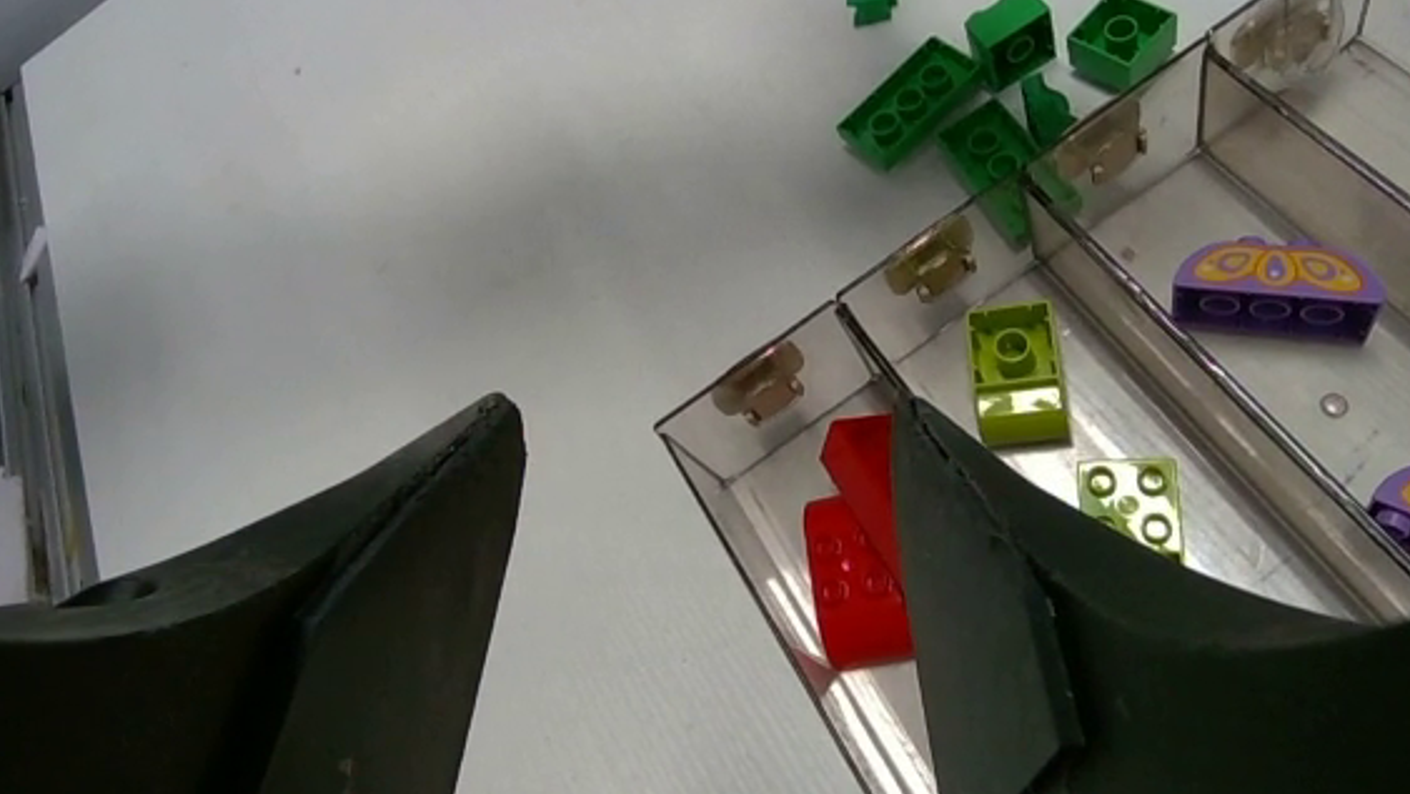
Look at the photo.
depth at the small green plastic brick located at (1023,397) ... 0.35m
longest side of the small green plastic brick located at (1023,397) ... 0.05m
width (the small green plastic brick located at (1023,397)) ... 0.03m
